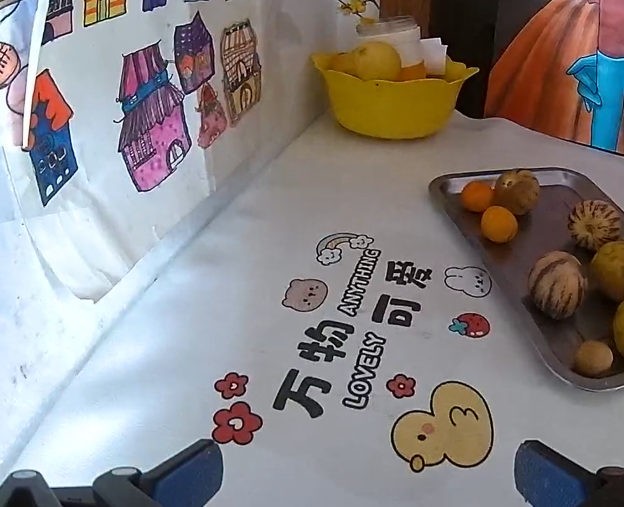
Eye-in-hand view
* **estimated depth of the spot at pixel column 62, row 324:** 27.5cm
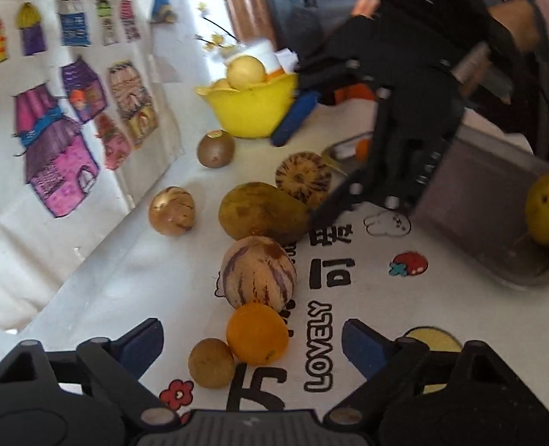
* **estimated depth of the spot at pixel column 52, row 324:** 19.7cm
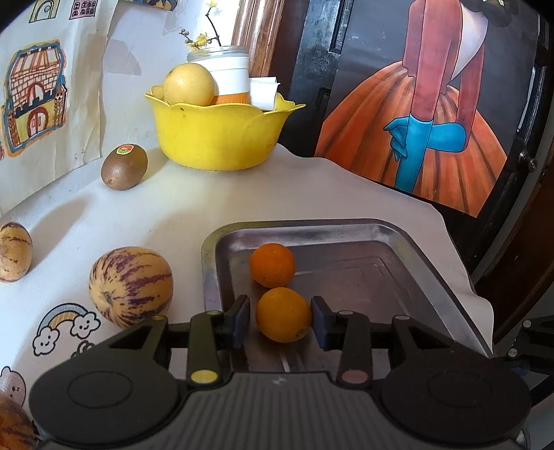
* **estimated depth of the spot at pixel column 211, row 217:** 24.6cm
